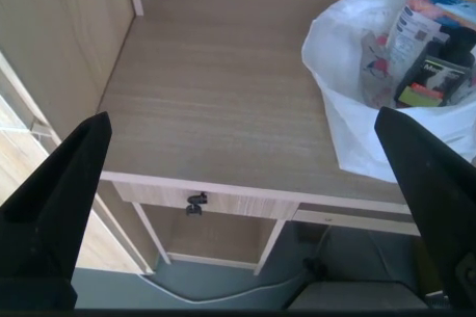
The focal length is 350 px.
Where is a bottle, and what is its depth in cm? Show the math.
Pixel: (440, 72)
Edges: (419, 56), (459, 85)
Apparent span = √((459 - 419)² + (85 - 56)²) = 49 px
Physical span ≈ 6.3 cm
Depth = focal length · physical span / apparent span = 350 · 6.3 / 49 = 45.0 cm
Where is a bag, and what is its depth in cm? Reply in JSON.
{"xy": [363, 14], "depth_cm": 55.7}
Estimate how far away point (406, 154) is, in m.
0.109
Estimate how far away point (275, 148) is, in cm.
46.6
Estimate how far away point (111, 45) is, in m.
0.529
